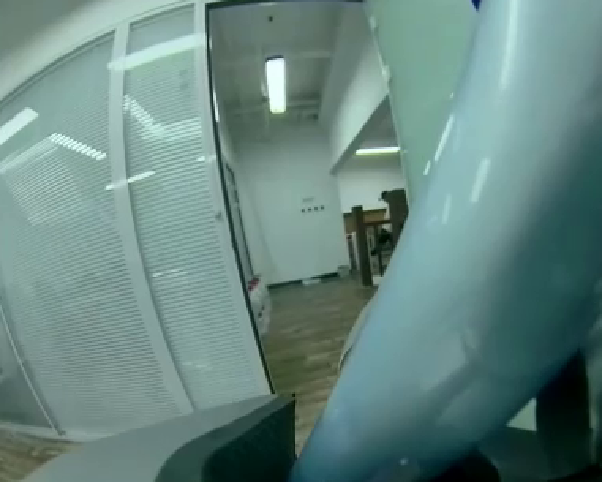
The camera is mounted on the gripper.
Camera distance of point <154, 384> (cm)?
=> 107 centimeters
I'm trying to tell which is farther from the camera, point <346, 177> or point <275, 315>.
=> point <346, 177>
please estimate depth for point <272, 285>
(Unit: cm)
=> 492 centimeters
